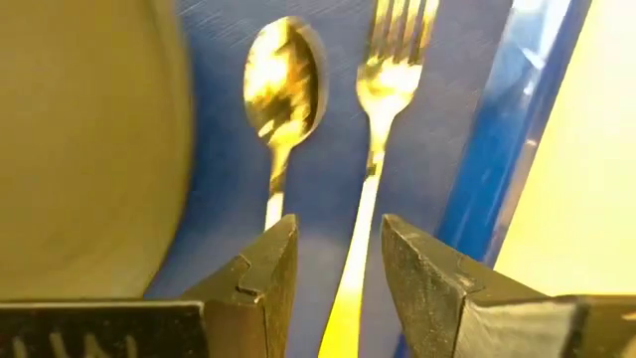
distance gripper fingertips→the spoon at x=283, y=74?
8.8 cm
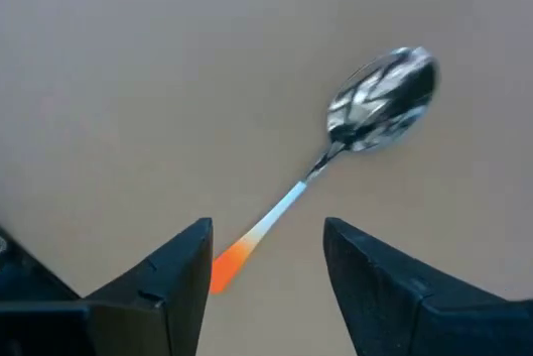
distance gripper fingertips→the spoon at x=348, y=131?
7.8 cm
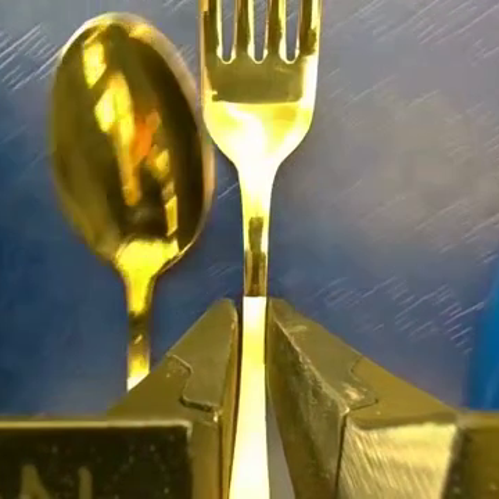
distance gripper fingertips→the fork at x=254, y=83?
5.6 cm
